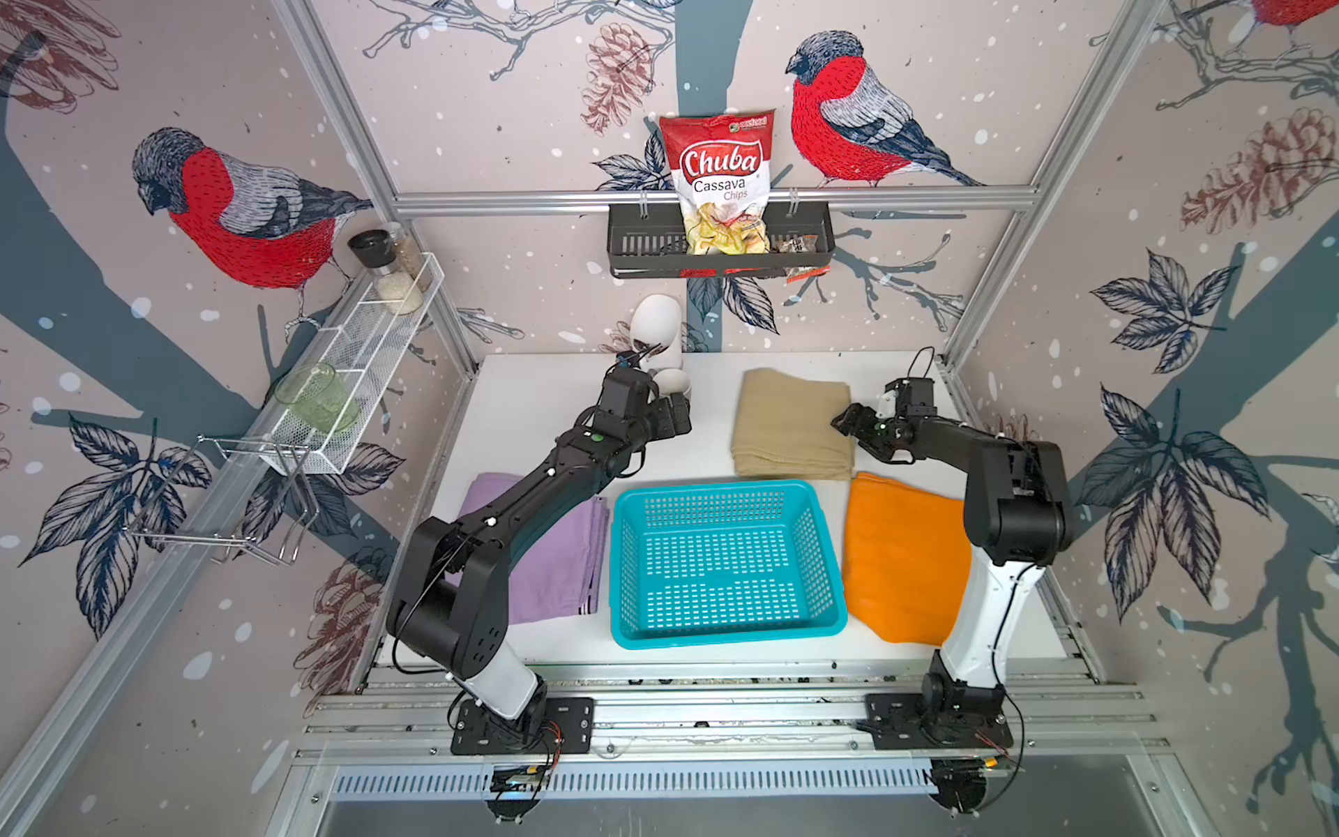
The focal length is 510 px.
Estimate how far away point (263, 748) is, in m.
0.683
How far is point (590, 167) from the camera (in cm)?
92.6
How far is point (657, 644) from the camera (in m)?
0.724
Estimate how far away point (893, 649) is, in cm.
81.3
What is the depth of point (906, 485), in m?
0.998
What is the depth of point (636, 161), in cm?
93.0
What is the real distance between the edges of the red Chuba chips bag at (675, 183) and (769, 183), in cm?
15.7
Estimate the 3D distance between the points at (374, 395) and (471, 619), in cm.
45.6
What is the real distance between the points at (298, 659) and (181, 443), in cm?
36.7
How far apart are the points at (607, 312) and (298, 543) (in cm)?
73.5
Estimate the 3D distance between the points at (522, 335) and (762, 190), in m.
0.673
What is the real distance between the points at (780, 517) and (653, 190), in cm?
66.7
